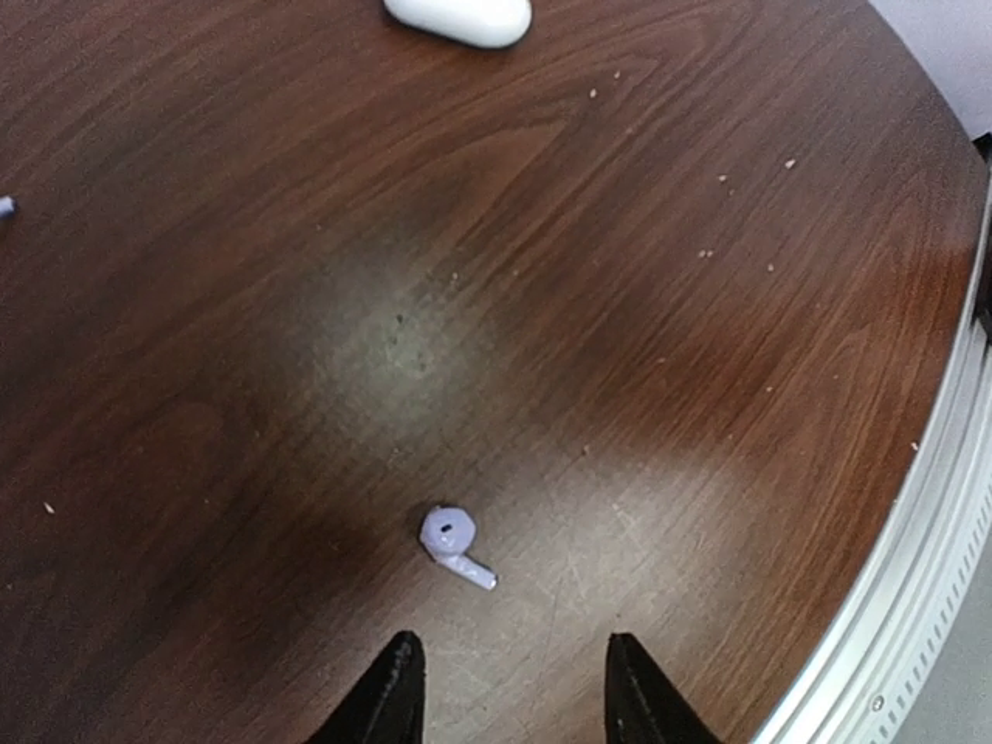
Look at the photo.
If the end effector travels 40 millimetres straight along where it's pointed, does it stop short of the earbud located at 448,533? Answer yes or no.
yes
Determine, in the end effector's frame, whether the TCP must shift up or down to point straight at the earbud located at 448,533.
down
